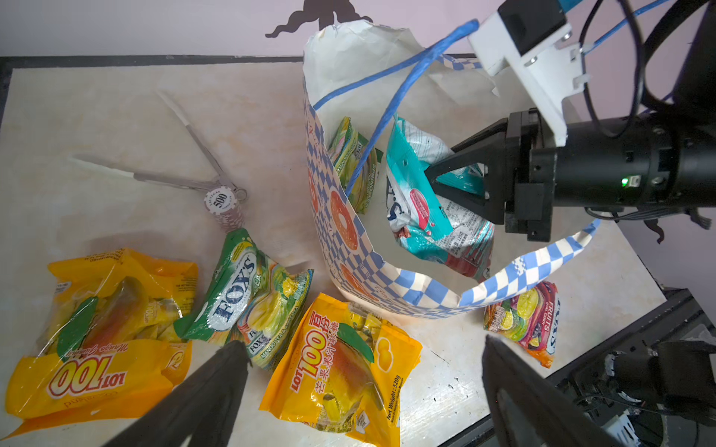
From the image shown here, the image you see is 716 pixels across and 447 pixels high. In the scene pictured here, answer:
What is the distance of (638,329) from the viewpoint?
48.4cm

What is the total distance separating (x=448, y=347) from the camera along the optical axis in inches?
15.62

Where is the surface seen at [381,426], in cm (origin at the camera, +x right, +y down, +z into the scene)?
(2.2, 21.5, 27.0)

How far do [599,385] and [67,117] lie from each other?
3.172 ft

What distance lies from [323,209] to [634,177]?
0.210 meters

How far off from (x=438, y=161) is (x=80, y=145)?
53.8 cm

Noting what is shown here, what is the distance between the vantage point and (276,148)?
1.524 feet

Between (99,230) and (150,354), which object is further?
(99,230)

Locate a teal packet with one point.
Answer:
(418, 186)

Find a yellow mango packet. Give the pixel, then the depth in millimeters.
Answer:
[342,371], 287 millimeters

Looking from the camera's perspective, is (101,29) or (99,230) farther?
(101,29)

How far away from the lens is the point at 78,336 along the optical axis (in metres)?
0.261

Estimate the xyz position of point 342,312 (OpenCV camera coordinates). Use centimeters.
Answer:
(-2.4, 11.9, 32.2)

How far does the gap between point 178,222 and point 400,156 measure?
14.00 inches

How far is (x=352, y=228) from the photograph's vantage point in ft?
0.560

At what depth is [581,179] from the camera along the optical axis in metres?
0.168

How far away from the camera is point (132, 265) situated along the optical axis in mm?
277

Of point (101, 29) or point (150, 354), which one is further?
point (101, 29)

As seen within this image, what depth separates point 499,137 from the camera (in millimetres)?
194
